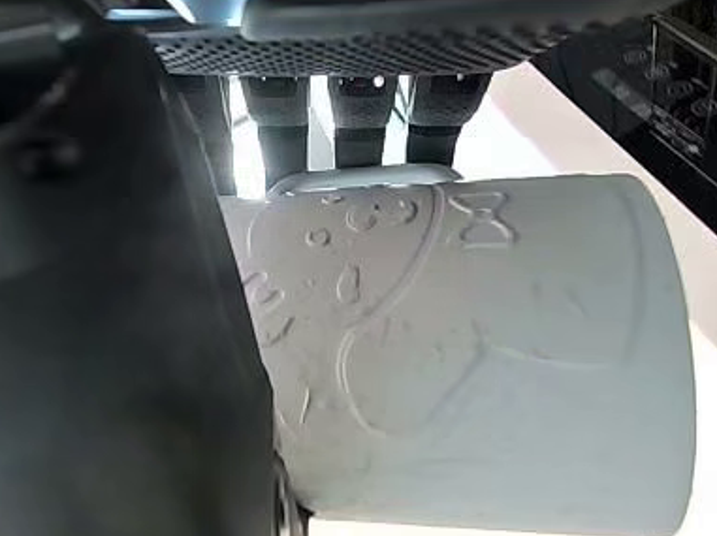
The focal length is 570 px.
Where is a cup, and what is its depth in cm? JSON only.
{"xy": [463, 341], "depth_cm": 9.2}
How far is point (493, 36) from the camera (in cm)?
7.4
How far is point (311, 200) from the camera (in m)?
0.113
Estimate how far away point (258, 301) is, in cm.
10.4
